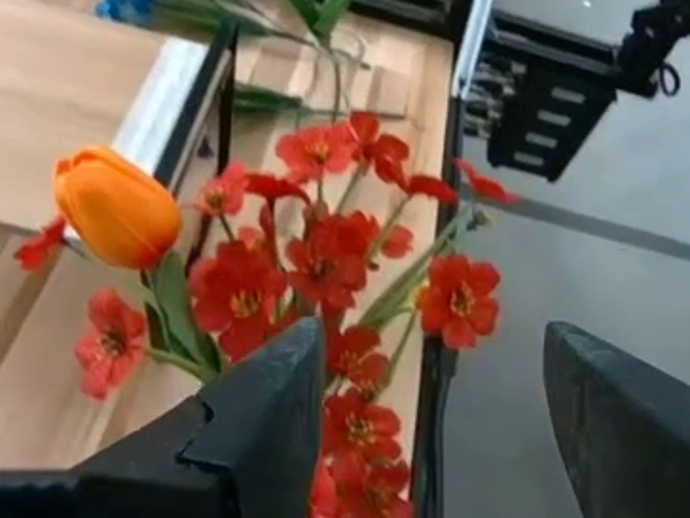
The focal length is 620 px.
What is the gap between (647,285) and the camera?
5.545 ft

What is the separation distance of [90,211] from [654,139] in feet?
7.292

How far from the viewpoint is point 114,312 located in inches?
8.22

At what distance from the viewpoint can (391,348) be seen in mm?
305

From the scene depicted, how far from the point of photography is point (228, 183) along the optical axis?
23.7cm

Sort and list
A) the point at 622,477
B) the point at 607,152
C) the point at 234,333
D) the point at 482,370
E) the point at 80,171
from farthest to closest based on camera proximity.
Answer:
the point at 607,152
the point at 482,370
the point at 234,333
the point at 80,171
the point at 622,477

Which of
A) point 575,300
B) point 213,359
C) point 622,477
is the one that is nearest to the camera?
point 622,477

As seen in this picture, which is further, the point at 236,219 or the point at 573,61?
the point at 573,61

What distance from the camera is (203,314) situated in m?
0.228

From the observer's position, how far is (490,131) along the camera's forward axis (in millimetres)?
877

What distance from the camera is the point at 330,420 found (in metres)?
0.230

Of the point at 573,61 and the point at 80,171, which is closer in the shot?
the point at 80,171

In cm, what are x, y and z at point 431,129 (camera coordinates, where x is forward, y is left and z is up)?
(69.3, -9.9, 14.7)

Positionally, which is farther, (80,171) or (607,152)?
(607,152)

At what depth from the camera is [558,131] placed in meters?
0.844

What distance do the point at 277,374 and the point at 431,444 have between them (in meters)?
0.428

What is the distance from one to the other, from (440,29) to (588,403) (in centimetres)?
77.5

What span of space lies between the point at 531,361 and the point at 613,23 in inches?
60.52

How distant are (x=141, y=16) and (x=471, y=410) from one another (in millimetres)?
1076

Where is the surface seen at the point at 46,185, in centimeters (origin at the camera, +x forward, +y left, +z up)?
(38.3, 18.0, 4.5)

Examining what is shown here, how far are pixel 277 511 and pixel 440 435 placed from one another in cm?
43.5

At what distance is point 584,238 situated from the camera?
174.6 centimetres

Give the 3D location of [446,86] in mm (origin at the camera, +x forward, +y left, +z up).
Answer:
(740, -125, 211)
